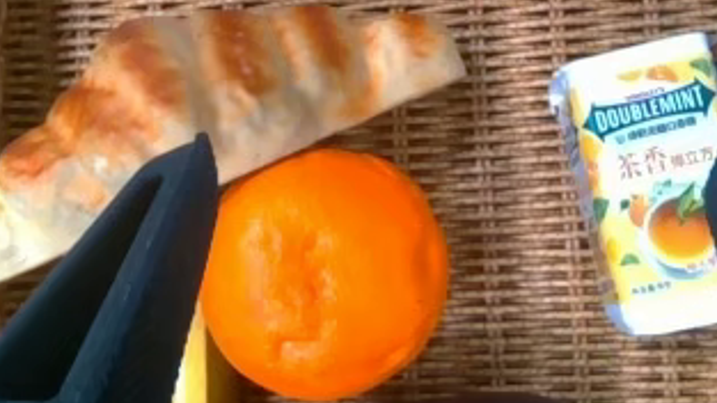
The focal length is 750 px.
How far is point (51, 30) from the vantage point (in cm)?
27.4

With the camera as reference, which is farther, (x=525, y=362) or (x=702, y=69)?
(x=525, y=362)

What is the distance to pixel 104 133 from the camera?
19.0 centimetres

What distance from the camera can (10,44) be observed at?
27.4 centimetres

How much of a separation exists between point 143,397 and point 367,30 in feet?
0.481

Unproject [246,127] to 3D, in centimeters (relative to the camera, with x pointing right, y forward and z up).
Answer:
(-2.8, 19.2, 1.9)

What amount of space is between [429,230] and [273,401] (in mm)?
85

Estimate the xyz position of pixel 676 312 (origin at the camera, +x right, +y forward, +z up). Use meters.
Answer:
(0.086, 0.195, -0.030)

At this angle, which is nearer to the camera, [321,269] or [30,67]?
[321,269]

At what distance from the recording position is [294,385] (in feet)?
0.629

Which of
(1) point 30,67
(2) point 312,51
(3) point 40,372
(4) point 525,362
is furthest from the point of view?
(1) point 30,67

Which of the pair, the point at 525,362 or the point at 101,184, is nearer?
the point at 101,184

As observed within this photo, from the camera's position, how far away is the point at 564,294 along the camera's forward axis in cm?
24.1

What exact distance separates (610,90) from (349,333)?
0.097 m

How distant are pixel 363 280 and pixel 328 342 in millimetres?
17

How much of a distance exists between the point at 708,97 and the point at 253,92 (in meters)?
0.122

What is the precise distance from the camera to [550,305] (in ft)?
0.791

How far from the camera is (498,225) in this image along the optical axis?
0.246 m

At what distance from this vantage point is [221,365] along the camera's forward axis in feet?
0.769

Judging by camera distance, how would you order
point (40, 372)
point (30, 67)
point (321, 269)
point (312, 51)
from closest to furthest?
point (40, 372), point (321, 269), point (312, 51), point (30, 67)

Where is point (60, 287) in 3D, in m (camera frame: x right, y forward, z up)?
(-0.039, 0.100, -0.011)

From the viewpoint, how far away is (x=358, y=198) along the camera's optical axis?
191mm

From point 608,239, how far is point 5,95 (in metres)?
0.212
